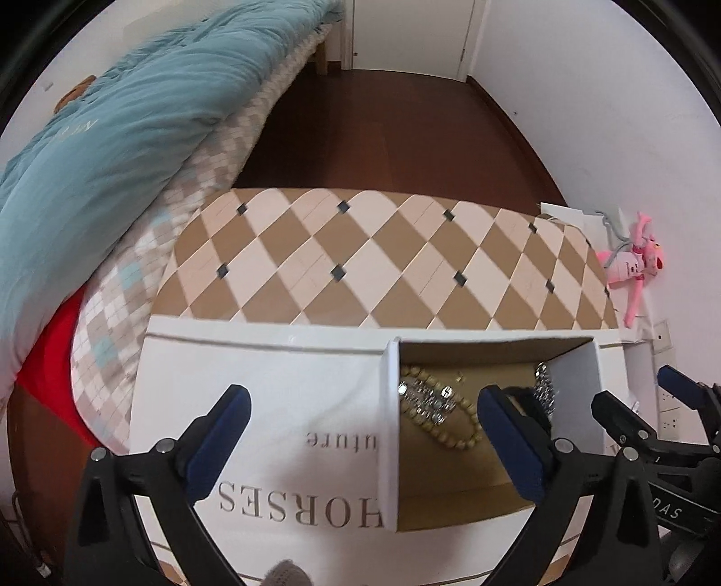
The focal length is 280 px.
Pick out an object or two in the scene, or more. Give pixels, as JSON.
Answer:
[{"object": "beaded bracelet", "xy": [444, 428]}]

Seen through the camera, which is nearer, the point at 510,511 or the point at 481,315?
the point at 510,511

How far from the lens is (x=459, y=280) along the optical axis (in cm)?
26.5

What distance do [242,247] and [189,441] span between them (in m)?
0.241

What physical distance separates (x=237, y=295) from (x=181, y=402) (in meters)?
0.117

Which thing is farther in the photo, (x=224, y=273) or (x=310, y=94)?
(x=310, y=94)

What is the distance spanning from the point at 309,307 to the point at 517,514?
282mm

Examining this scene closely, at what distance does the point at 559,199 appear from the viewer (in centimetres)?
90.6

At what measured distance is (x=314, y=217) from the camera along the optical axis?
288 millimetres

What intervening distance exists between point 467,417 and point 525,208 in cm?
106.7

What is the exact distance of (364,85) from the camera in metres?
1.326

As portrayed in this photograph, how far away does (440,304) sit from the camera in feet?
0.833

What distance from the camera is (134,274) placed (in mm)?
232

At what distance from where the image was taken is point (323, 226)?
0.930ft

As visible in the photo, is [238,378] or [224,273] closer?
[238,378]

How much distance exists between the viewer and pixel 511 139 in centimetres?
117.5

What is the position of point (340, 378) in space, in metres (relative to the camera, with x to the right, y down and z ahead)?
(-0.018, 0.060, 0.223)

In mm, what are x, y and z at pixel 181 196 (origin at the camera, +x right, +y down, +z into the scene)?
(-248, -150, 297)
